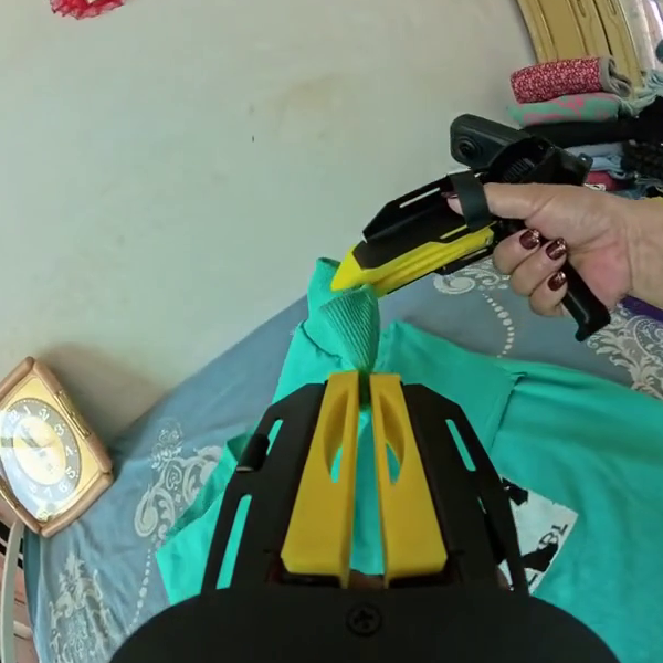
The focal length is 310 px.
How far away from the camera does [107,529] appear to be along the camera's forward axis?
536mm

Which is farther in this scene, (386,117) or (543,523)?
(386,117)

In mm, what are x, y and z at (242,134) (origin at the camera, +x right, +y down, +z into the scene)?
(-243, -533, 747)

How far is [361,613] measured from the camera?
0.133ft

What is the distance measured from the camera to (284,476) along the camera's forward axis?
76mm

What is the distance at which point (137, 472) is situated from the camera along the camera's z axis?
0.647 metres

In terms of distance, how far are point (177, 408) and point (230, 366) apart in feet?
0.618

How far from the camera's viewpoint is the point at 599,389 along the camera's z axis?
33.5cm

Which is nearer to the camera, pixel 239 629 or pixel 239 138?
pixel 239 629

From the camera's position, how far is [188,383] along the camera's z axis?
2.770 ft

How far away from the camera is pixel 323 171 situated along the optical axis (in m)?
0.879

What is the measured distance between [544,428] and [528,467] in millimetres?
64

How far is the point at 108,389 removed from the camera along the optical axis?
782mm

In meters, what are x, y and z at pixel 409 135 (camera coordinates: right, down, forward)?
(0.246, -0.683, 0.954)

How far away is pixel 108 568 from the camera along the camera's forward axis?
44.8 cm

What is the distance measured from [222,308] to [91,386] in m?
0.456

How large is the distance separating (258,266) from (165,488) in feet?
2.049

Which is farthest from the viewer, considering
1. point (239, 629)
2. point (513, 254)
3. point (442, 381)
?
point (442, 381)

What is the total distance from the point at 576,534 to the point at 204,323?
0.936 metres

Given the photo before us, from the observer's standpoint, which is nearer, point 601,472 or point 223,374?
point 601,472

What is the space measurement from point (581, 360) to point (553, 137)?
0.981 m

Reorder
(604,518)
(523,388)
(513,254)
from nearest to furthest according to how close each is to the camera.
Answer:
1. (513,254)
2. (604,518)
3. (523,388)

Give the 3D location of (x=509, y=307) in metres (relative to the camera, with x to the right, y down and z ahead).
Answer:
(0.357, -0.059, 0.569)
